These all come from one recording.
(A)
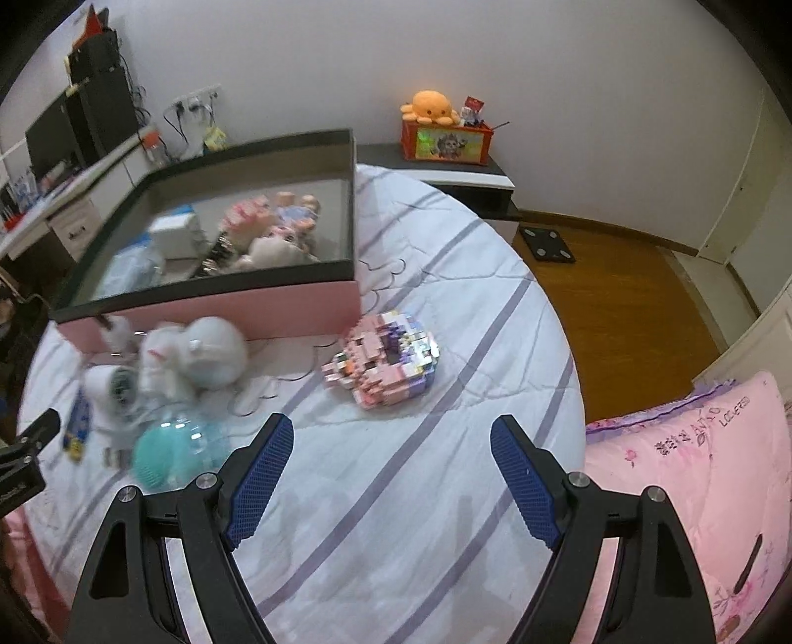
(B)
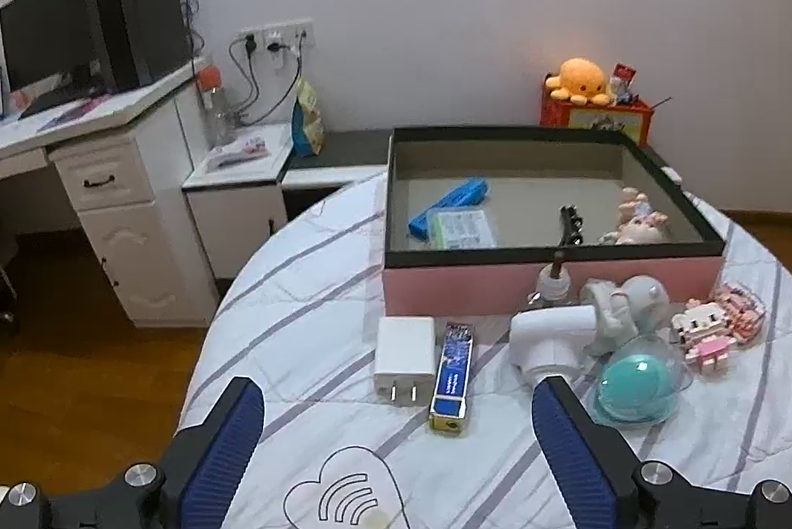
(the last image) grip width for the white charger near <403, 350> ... 3.9 centimeters
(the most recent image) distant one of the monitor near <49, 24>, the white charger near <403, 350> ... The monitor
